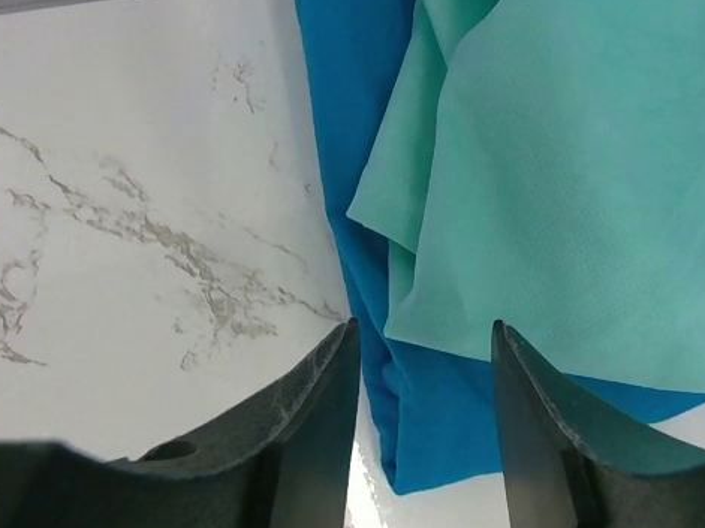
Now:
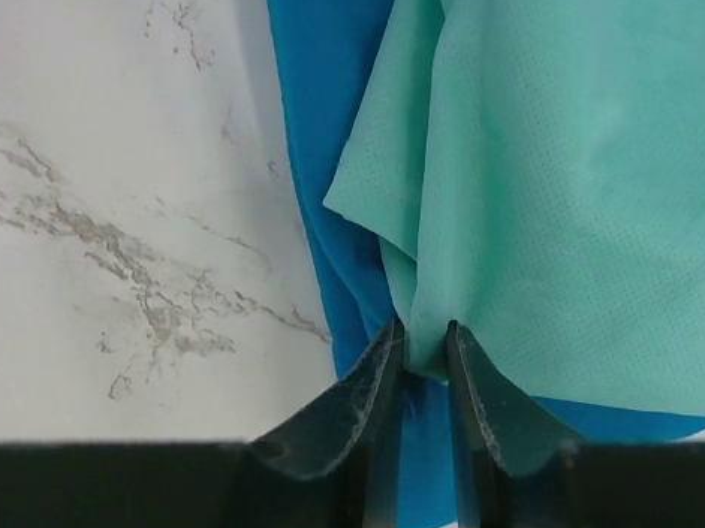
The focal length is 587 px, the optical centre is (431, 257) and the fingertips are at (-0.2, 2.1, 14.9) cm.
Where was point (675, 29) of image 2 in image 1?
[644, 66]
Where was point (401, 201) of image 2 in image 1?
[407, 212]
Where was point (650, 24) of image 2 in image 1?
[622, 63]
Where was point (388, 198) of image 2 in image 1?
[396, 209]
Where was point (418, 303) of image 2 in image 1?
[414, 296]
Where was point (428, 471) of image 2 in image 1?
[427, 432]
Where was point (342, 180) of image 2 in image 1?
[361, 196]
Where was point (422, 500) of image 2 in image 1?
[425, 458]
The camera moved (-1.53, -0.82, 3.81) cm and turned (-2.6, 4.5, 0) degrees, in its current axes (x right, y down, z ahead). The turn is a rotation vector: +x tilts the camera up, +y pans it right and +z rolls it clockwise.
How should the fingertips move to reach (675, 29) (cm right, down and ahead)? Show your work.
Same point in image 1: (644, 66)
Lens distortion: small
Corrected for the turn = (644, 66) rotated by (2.6, -4.5, 0) degrees = (596, 41)
Shift in x = 596 - 675 = -79 px
Pixels from centre = 596 - 431 = 165 px
Depth = (focal length * move right - pixels from centre * move ahead) / shift = (587 * (-1.53) - 165 * 3.81) / (-79) = (-898.11 - 628.65) / (-79) = -1526.76 / (-79) = 19.3 cm
Right of the camera = (x - centre x) * depth / focal length = (675 - 431) * 19.3 / 587 = 8.0 cm
Down from the camera = (y - centre y) * depth / focal length = (29 - 257) * 19.3 / 587 = -7.5 cm
From the fingertips = (right, down, depth) - fingertips = (8.0, -7.5, 19.3) - (-0.2, 2.1, 14.9) = (8.2, -9.6, 4.4) cm
Would the fingertips close on that exact spot? no
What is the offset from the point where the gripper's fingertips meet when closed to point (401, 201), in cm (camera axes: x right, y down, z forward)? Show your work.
Same point in image 1: (407, 212)
Lens distortion: small
Corrected for the turn = (407, 212) rotated by (2.6, -4.5, 0) degrees = (360, 185)
Shift in x = 360 - 401 = -41 px
Pixels from centre = 360 - 431 = -71 px
Depth = (focal length * move right - pixels from centre * move ahead) / shift = (587 * (-1.53) - (-71) * 3.81) / (-41) = (-898.11 - (-270.51)) / (-41) = -627.6 / (-41) = 15.3 cm
Right of the camera = (x - centre x) * depth / focal length = (401 - 431) * 15.3 / 587 = -0.8 cm
Down from the camera = (y - centre y) * depth / focal length = (201 - 257) * 15.3 / 587 = -1.5 cm
From the fingertips = (right, down, depth) - fingertips = (-0.8, -1.5, 15.3) - (-0.2, 2.1, 14.9) = (-0.6, -3.6, 0.4) cm
Would the fingertips close on that exact spot? no
